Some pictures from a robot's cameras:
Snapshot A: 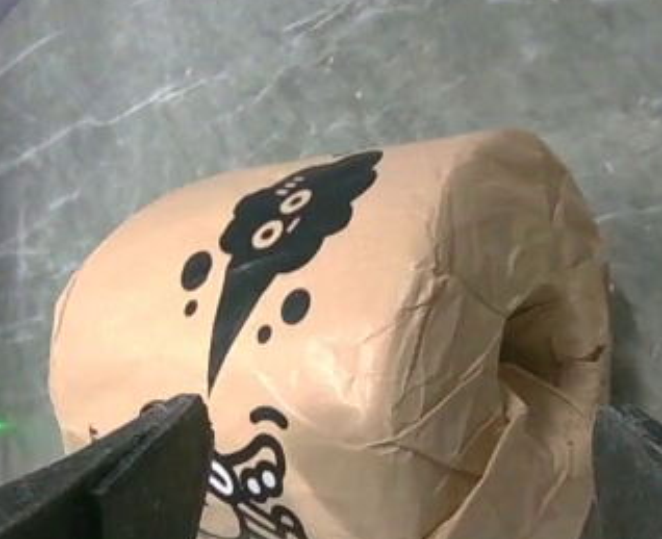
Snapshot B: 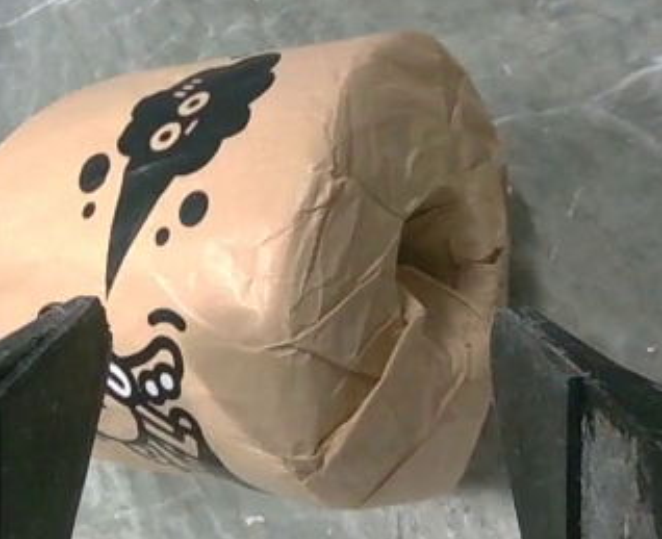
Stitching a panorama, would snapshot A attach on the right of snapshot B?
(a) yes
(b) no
b
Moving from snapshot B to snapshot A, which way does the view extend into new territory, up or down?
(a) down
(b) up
b
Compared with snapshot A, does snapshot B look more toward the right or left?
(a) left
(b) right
b
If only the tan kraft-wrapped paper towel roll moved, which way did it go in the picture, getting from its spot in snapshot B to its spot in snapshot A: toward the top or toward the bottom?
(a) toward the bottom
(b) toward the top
a
